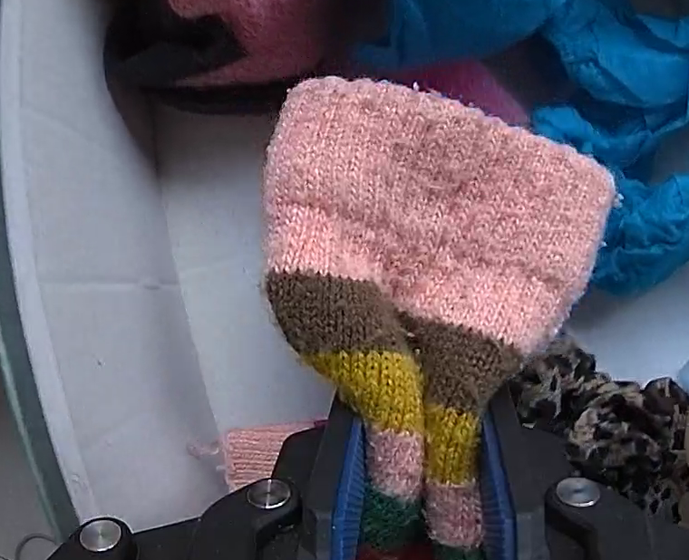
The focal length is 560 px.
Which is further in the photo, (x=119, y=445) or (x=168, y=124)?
(x=168, y=124)

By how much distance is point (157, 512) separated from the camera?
110mm

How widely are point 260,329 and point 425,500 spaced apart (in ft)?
0.278

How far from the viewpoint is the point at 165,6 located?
12.3 cm

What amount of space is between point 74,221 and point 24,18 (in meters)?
0.044

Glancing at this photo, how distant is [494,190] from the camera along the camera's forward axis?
11.2 cm

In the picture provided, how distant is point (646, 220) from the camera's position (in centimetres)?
13.1

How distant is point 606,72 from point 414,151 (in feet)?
0.232

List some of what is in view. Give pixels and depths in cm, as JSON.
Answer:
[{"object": "striped sock", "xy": [423, 246], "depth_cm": 11.3}]

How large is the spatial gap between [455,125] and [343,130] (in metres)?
0.024

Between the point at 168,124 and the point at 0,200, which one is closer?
the point at 0,200

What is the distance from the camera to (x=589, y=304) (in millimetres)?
167

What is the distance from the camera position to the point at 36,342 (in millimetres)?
83

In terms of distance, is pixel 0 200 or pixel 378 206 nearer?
pixel 0 200

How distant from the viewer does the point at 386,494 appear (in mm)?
101

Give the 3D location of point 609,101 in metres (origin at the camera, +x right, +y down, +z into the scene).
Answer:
(0.073, -0.050, 0.137)

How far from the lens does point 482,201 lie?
0.112 meters

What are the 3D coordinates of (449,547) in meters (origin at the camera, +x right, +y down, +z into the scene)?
(0.019, 0.054, 0.101)
